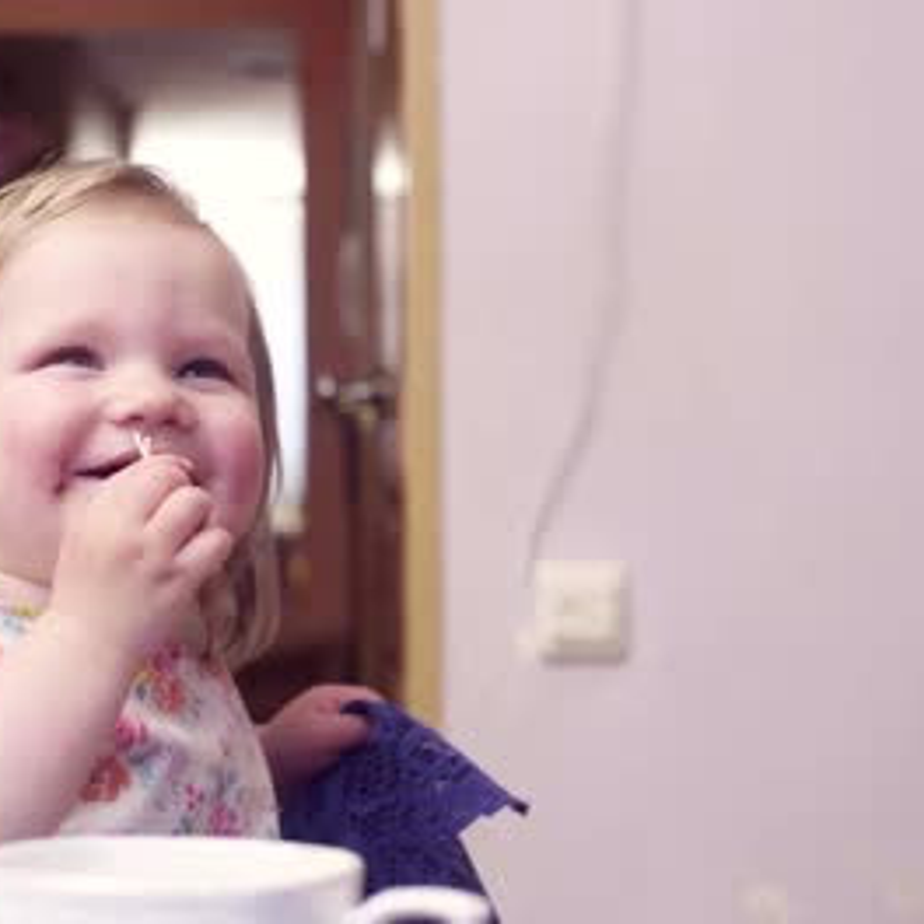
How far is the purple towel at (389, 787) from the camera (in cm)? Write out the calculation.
Edges: (312, 776), (484, 893)
True size ≈ 8.7 cm
Apparent size = √((484 − 312)² + (893 − 776)²) = 208 px
Focal length ≈ 2060 px
Depth = focal length × true size / apparent size = 2060 × 8.7 / 208 = 86.2 cm
